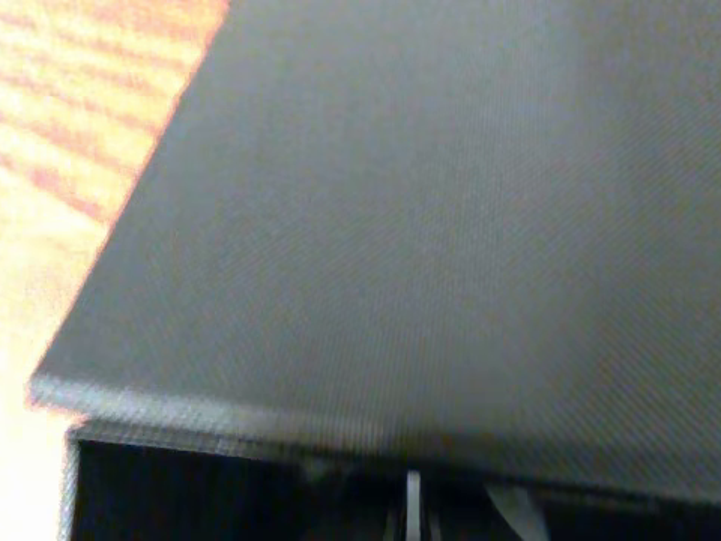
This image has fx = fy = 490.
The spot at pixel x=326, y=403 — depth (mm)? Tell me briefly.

I'd say 64 mm.

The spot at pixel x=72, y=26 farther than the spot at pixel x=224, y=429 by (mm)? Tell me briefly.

Around 103 mm, I think.

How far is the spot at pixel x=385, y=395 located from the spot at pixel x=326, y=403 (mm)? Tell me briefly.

Estimated: 8 mm.

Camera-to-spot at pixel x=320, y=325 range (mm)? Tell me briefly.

It's 69 mm away.

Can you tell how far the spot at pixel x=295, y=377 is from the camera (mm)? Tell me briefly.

66 mm.

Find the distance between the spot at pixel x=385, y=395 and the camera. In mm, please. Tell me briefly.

Estimated at 64 mm.

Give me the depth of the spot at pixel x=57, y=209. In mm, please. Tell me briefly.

164 mm or so.

